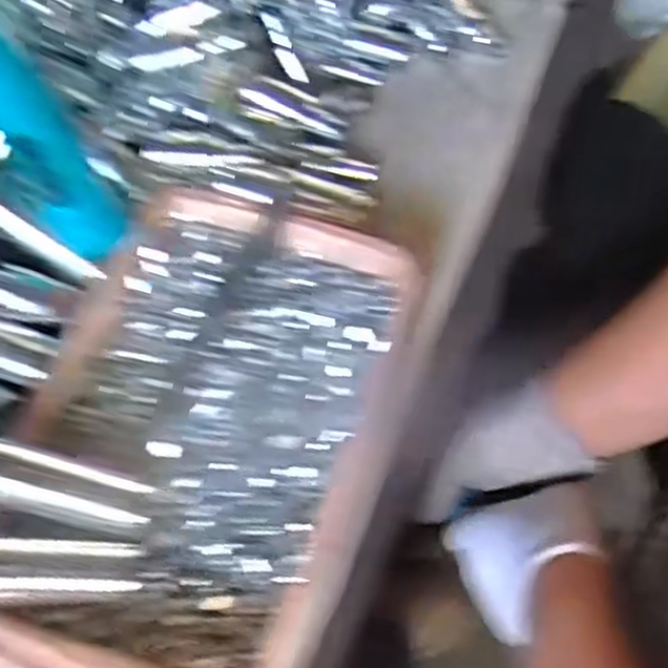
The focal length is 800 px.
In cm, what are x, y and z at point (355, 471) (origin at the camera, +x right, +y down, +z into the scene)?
(1.1, 5.8, 35.9)

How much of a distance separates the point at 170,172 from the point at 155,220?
0.024m

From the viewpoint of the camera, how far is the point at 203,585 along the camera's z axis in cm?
34.5

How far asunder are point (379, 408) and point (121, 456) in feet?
0.365

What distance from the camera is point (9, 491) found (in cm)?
32.9

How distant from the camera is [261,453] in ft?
1.188

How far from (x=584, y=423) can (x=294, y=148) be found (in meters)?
0.224

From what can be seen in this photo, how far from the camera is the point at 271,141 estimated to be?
0.418m

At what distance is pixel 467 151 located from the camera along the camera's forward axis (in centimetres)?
45.0

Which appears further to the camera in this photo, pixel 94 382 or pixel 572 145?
pixel 572 145

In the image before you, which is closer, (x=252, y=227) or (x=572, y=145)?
(x=252, y=227)

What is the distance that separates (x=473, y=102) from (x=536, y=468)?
0.224 m

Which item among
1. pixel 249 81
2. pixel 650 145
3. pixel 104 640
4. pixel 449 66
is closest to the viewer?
pixel 104 640

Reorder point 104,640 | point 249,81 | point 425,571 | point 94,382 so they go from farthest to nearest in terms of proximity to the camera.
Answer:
point 425,571, point 249,81, point 94,382, point 104,640

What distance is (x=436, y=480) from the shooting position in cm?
50.4

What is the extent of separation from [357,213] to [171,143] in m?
0.097

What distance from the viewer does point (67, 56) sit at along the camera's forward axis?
15.52 inches

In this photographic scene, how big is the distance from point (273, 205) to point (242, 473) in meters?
0.128

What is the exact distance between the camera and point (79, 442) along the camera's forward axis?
36.2 centimetres

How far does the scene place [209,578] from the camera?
0.346 metres

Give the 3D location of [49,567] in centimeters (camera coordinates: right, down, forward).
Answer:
(-10.4, 8.5, 33.0)

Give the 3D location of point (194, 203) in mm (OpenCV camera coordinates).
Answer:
(-66, -65, 397)

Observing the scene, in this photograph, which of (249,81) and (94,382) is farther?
(249,81)
